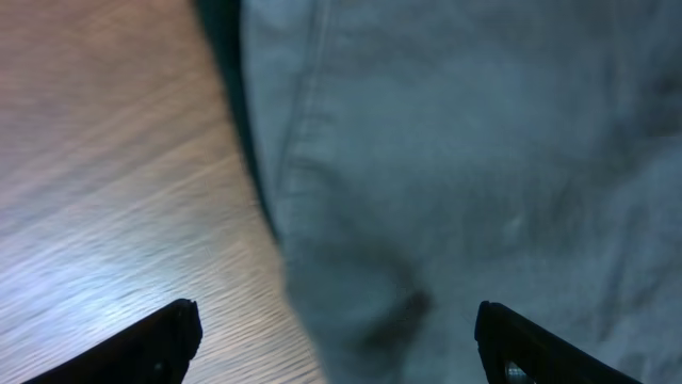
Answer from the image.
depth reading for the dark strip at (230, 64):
14.3cm
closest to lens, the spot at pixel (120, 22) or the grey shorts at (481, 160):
the grey shorts at (481, 160)
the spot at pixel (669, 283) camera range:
13.0cm
